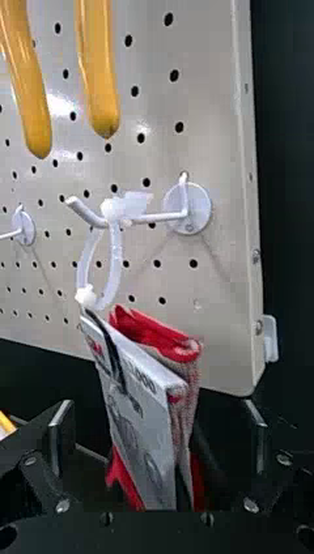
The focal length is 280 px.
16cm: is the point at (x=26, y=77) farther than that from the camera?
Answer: No.
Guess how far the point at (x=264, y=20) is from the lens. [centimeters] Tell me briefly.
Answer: Approximately 17.3cm.
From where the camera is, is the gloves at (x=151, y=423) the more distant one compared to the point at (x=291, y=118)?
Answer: No.
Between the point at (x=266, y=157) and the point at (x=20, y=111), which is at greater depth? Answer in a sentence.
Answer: That's the point at (x=266, y=157).
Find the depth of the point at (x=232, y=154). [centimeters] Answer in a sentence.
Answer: The depth is 16.4cm.
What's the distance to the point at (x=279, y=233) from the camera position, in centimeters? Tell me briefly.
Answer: 20.5cm from the camera.
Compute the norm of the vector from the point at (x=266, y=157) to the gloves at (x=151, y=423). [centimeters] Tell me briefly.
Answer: Roughly 18.0cm.
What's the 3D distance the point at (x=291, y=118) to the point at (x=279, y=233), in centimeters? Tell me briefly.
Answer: Just about 7.5cm.
